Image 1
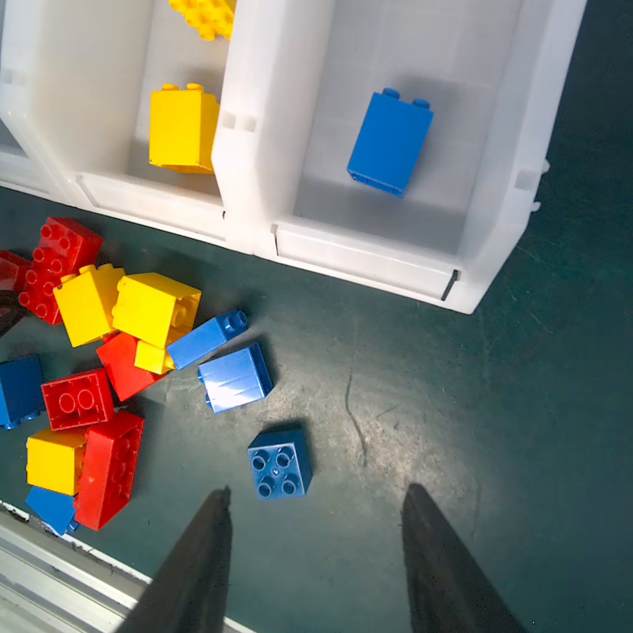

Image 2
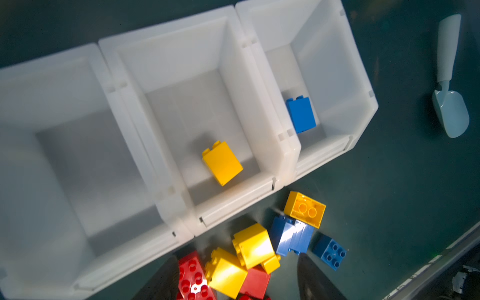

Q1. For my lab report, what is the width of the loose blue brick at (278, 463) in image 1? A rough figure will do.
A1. Approx. 4 cm

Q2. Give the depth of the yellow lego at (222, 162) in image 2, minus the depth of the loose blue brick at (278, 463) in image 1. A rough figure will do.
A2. -5 cm

